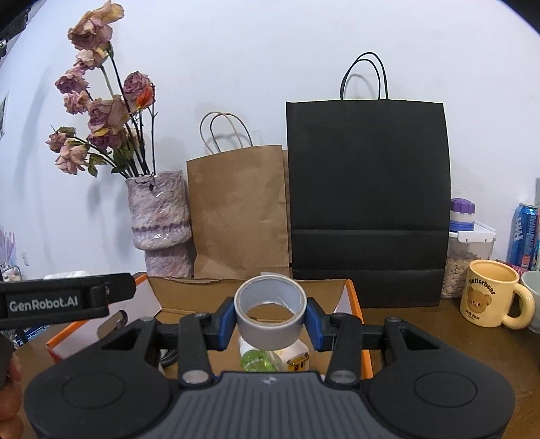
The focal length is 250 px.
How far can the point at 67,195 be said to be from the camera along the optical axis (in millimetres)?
666

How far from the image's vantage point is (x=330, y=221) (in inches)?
14.36

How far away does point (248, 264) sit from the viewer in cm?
45.6

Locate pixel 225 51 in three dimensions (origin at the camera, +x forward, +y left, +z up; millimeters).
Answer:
(419, 98, 415)

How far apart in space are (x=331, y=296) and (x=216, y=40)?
57.1cm

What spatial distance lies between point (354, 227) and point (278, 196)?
0.471 feet

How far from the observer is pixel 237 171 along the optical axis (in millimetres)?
436

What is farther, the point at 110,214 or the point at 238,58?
the point at 110,214

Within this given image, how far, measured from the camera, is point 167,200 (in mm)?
445

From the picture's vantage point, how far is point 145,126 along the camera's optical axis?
50.4 cm

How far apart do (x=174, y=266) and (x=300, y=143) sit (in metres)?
0.340

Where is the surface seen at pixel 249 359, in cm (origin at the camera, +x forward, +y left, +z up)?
(24.4, 2.2, -12.1)

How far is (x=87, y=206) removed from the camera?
649 millimetres

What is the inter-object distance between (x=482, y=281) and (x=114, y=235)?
33.80 inches

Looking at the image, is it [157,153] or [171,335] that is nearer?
[171,335]

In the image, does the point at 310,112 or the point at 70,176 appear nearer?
the point at 310,112

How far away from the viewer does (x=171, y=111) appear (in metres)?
0.489
